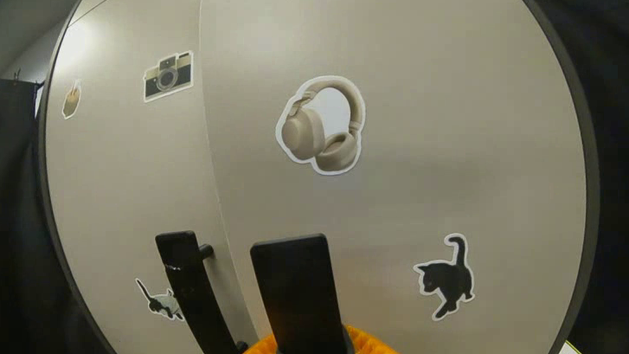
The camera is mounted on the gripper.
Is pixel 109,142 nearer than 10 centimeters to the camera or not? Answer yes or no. no
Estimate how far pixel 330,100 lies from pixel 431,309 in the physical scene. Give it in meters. roughly 0.168 meters
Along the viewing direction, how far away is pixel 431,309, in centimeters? roughly 15.7 centimeters
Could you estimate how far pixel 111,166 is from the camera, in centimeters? roughly 20.0 centimeters
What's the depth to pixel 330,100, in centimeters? roughly 16.0 centimeters
